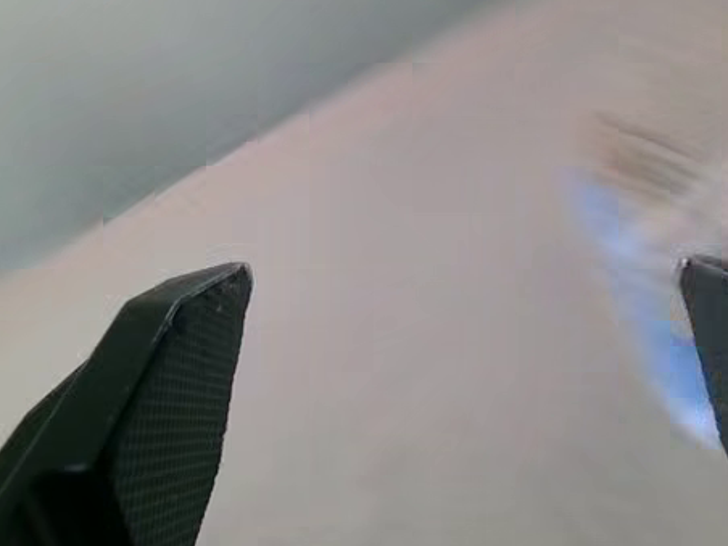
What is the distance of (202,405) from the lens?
0.275 feet

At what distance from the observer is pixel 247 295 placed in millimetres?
111

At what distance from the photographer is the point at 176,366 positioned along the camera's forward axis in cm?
7.6

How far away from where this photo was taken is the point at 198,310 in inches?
3.31

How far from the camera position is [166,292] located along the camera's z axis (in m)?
0.083

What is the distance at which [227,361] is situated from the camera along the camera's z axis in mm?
96

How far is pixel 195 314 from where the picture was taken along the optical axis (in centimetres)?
8.3

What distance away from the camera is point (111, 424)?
0.207ft
